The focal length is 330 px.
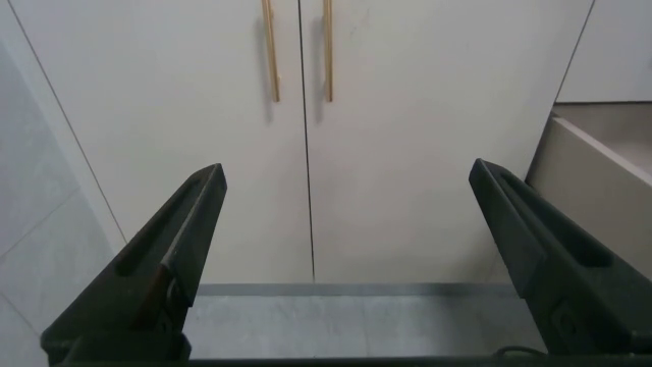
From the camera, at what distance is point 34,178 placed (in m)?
0.513

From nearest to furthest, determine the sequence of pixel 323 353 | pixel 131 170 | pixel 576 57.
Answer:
pixel 576 57
pixel 131 170
pixel 323 353

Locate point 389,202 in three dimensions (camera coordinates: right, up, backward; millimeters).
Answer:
(124, -29, -637)

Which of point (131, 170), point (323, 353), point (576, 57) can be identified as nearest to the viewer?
point (576, 57)

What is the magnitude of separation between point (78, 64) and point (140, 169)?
0.185 metres

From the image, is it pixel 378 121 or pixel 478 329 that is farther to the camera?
pixel 478 329

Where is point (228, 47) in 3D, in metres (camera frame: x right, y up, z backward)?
(-0.138, 0.200, -0.470)

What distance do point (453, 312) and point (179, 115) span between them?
0.767 metres

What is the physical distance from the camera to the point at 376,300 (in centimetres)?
86.3

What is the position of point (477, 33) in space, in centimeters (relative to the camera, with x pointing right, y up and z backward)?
(21.6, 21.8, -46.3)

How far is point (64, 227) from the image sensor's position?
0.572 metres

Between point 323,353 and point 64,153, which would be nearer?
point 64,153

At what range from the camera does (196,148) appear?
56.2 centimetres

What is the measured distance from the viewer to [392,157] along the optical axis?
579mm

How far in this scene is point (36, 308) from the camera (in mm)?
518

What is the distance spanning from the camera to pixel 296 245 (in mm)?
701

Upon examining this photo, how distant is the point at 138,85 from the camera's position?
498 mm

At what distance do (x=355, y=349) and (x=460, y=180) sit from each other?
1.468 feet

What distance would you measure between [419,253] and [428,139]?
279 millimetres

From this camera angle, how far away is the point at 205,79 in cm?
49.5

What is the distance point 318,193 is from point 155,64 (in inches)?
13.19

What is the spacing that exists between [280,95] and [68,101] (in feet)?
1.090
